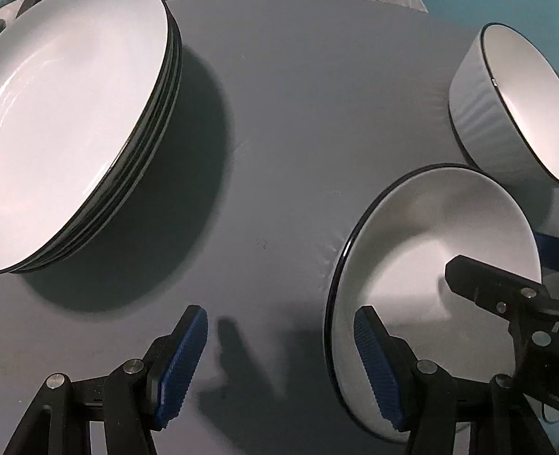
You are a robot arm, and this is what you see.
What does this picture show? A black robotic gripper is at a white cup with a dark rim on a grey surface, with another white cup and a stack of white plates nearby.
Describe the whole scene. A grey tabletop holds a stack of white plates with dark rims on the left and two matching white cups on the right. Black gripper fingers with blue-tinted tips reach in from the bottom and right edges, around the nearer cup. A strip of teal shows at the top right corner.
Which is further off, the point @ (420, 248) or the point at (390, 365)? the point @ (420, 248)
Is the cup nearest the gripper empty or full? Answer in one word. Empty
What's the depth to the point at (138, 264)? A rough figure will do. 120 millimeters
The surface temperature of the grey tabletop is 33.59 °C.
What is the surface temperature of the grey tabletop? The surface temperature of the grey tabletop is 33.59 °C.
